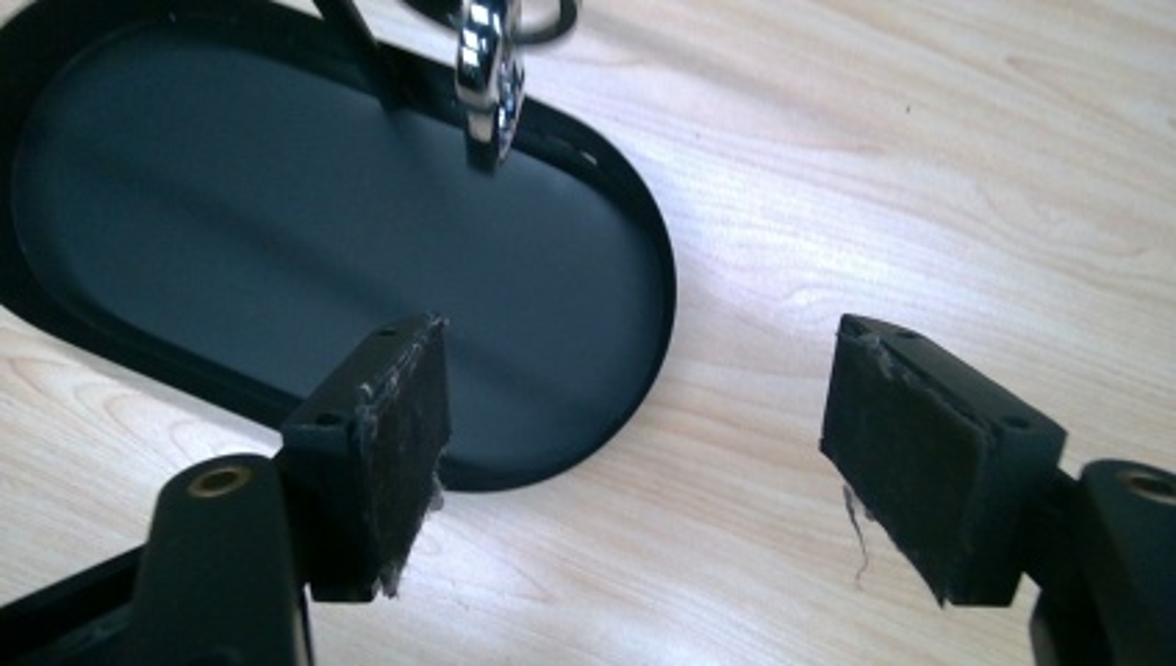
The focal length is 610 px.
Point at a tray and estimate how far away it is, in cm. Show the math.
Pixel: (644, 345)
Edges: (250, 416), (386, 46)
Size in pixels = √((386 - 250)² + (416 - 46)²) = 394 px
Actual size ≈ 16.0 cm
Distance = focal length · actual size / size in pixels = 610 · 16.0 / 394 = 24.8 cm
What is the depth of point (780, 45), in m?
0.27
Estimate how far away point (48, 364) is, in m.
0.26
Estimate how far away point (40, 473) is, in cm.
25.0
